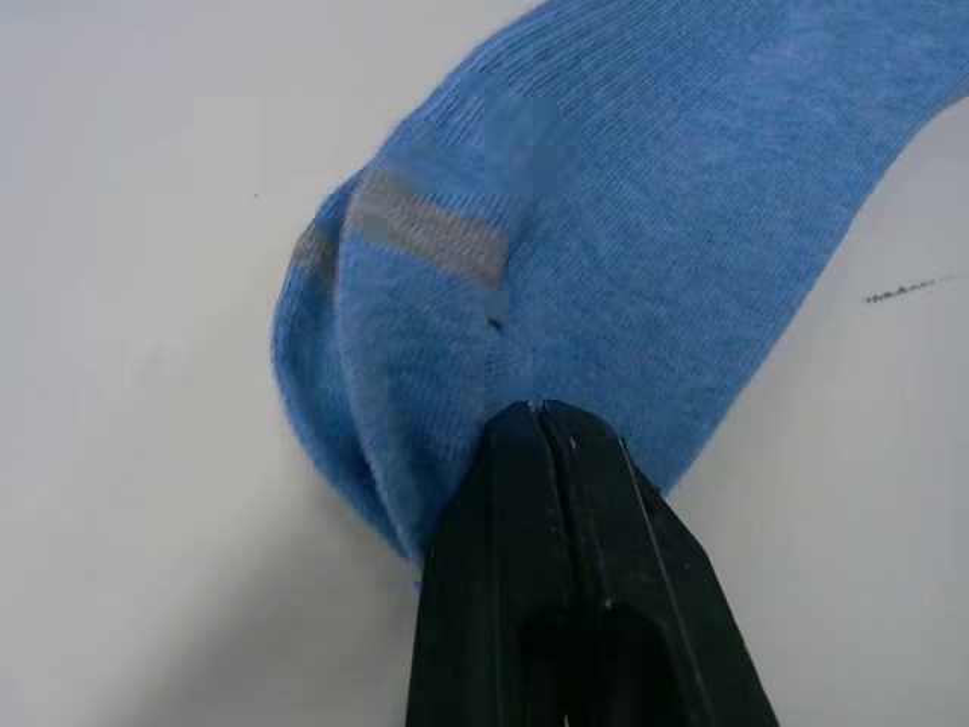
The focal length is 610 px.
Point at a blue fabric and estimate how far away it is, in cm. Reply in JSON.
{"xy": [671, 159], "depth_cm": 11.8}
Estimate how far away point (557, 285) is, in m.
0.106
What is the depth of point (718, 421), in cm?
10.1
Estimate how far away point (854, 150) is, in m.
0.123
